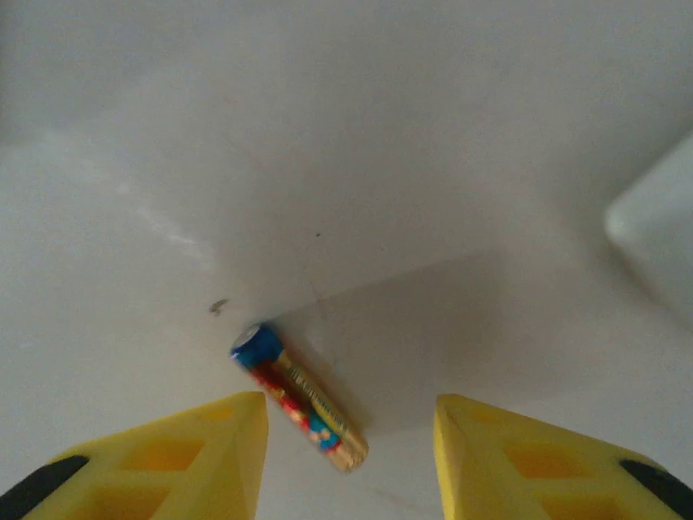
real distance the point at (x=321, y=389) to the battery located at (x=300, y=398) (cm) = 0.8
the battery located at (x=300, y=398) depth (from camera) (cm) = 9.4
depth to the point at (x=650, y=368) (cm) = 9.7
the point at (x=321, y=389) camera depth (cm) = 10.1
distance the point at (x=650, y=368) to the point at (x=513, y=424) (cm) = 4.7
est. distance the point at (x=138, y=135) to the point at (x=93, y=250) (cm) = 2.8
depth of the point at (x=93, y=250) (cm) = 9.0
